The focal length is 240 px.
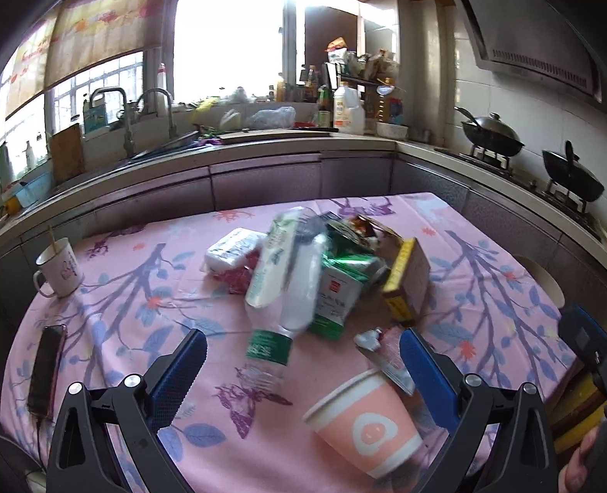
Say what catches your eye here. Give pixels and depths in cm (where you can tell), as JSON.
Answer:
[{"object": "white mug", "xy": [60, 267]}, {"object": "green carton", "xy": [337, 298], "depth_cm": 26.8}, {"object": "white tissue pack", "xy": [232, 248], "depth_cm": 33.7}, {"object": "dark phone", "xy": [47, 368]}, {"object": "pink floral cloth", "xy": [124, 291], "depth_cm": 30.3}, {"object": "clear plastic bottle", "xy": [283, 275]}]

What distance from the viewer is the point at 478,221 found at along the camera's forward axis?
26.10 inches

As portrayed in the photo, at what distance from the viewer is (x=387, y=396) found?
6.28 inches

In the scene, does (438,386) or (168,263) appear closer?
(438,386)

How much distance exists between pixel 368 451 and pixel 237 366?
6.20 inches

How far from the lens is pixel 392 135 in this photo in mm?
936

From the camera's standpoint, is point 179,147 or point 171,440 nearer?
point 171,440

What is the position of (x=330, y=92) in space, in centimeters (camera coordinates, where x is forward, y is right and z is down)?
(101.7, 13.9, -78.8)

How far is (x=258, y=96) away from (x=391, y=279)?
49.77 inches

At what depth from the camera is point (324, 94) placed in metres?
1.019

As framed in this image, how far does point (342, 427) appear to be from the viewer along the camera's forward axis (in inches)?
5.50

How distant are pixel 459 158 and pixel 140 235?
3.483 feet

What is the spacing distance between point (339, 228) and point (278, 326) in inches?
6.61

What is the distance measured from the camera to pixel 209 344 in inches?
9.46

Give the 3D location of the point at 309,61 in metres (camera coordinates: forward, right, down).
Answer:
(1.095, 0.036, -1.105)

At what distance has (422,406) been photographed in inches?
6.94

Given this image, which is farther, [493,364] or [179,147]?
[179,147]

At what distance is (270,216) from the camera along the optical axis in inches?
20.33
